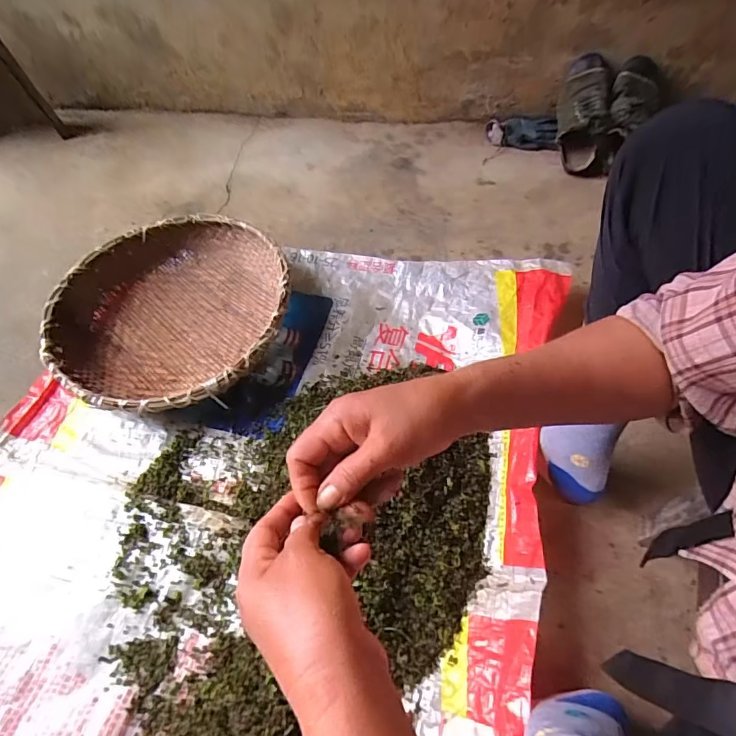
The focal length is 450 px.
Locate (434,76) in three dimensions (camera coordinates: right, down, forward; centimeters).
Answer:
(16.7, -73.8, 113.3)

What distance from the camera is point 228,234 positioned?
0.950 m

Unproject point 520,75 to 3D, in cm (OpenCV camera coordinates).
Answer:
(37.1, -71.2, 108.8)

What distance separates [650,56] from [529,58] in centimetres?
27.2

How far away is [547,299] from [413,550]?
48.8 cm

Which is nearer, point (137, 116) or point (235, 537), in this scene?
point (235, 537)

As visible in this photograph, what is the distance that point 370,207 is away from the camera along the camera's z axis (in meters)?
1.060

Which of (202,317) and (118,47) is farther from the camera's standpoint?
(118,47)

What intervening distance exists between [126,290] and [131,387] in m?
0.253

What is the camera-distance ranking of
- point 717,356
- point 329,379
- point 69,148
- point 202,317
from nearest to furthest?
point 717,356 < point 329,379 < point 202,317 < point 69,148

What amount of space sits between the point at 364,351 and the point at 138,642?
0.558 meters

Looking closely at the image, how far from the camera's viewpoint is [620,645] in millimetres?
570

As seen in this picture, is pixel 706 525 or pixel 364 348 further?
pixel 364 348

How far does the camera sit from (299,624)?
0.209 m

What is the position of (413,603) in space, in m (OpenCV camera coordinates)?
(0.060, 0.314, 0.596)

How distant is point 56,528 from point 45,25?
4.348 ft

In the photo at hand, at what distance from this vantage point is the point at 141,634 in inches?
24.24

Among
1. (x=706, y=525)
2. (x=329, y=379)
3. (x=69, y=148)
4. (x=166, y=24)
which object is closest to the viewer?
(x=706, y=525)

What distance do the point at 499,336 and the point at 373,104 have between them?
0.842m

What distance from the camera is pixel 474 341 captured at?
2.614ft

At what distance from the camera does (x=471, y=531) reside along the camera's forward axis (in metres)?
0.632

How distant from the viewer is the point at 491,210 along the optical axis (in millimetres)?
1034

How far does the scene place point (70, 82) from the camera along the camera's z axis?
4.260ft
